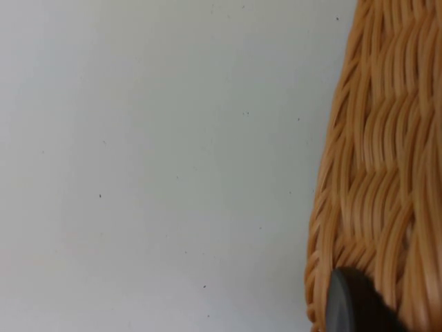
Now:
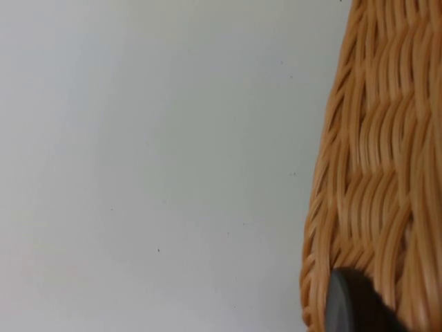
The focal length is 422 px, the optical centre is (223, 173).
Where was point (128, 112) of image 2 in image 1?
[58, 42]
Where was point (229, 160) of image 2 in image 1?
[178, 98]
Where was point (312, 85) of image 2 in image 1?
[267, 16]
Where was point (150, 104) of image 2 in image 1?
[84, 33]
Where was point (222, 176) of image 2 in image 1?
[170, 115]
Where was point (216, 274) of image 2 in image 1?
[167, 220]
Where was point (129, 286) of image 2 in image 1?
[70, 234]
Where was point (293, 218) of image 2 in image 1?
[248, 160]
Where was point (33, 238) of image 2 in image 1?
out of view
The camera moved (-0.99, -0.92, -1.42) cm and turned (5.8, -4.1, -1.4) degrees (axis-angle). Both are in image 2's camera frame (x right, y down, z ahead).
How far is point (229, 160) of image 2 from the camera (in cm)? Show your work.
In image 1: (178, 98)
Lens distortion: small
Without the rotation = (178, 98) rotated by (-5.8, 4.1, 1.4) degrees = (210, 141)
Parallax in x = 210 - 229 = -19 px
Pixels from centre = 210 - 223 = -13 px
Depth = (focal length * move right - pixels from centre * move ahead) / parallax = (422 * (-0.99) - (-13) * (-1.42)) / (-19) = (-417.78 - 18.46) / (-19) = -436.24 / (-19) = 23.0 cm
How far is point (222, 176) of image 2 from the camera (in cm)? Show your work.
In image 1: (170, 115)
Lens distortion: small
Without the rotation = (170, 115) rotated by (-5.8, 4.1, 1.4) degrees = (202, 157)
Parallax in x = 202 - 222 = -20 px
Pixels from centre = 202 - 223 = -21 px
Depth = (focal length * move right - pixels from centre * move ahead) / parallax = (422 * (-0.99) - (-21) * (-1.42)) / (-20) = (-417.78 - 29.82) / (-20) = -447.6 / (-20) = 22.4 cm
